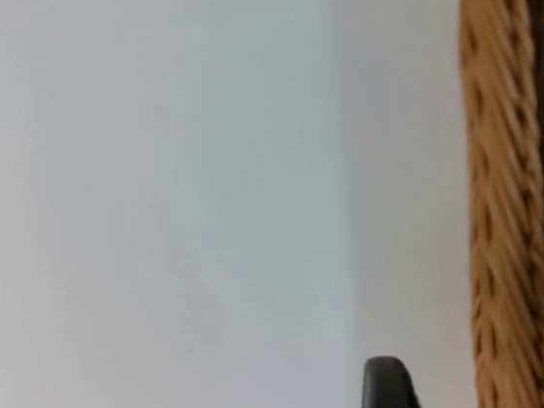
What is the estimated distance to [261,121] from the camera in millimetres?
246

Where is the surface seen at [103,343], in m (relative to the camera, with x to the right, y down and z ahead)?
(-0.065, 0.054, 0.231)

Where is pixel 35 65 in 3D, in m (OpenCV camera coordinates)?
(-0.088, -0.052, 0.231)

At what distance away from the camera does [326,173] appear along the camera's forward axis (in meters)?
0.249

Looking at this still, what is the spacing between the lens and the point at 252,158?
244mm

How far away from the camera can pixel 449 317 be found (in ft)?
0.812

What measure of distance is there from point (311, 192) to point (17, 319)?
12.3 centimetres

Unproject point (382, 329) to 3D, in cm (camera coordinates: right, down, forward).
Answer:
(4.6, 5.2, 24.8)

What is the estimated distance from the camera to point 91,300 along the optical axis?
23.1 centimetres

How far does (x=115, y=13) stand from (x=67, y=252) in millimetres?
94

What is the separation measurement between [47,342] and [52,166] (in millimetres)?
66

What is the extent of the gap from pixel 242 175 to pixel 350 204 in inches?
1.85

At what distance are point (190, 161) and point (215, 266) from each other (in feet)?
0.141

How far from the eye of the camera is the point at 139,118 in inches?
9.34

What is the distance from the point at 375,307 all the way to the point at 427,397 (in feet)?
0.137

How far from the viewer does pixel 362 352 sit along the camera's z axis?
24.6 centimetres

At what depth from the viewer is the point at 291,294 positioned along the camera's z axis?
0.244 metres

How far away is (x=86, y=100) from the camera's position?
0.768ft
